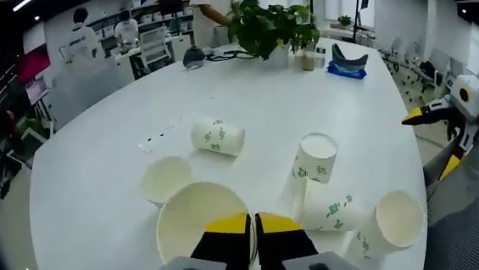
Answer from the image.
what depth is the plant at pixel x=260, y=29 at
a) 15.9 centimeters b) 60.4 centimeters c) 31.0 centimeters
b

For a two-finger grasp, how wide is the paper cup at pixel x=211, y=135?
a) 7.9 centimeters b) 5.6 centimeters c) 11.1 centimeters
b

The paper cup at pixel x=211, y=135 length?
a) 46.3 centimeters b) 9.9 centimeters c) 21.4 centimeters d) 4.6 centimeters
b

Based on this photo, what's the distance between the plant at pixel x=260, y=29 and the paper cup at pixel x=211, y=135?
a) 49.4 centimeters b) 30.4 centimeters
a

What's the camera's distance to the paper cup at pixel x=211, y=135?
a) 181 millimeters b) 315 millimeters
b

